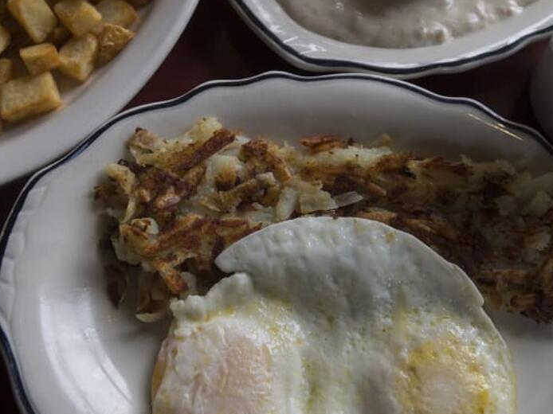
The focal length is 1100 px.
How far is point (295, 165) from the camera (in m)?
0.44
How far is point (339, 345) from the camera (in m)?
0.42
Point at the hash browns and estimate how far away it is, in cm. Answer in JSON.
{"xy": [340, 184], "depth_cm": 43.9}
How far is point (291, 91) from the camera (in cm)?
45.3
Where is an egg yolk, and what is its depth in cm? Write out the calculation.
Position in the image: (214, 381)
Endpoints: (154, 380), (273, 382)
Size in the image = √((273 - 154)² + (382 - 380)²) = 119 px
Physical size ≈ 4.4 cm
Depth = focal length × physical size / size in the image = 1100 × 4.4 / 119 = 40.7 cm
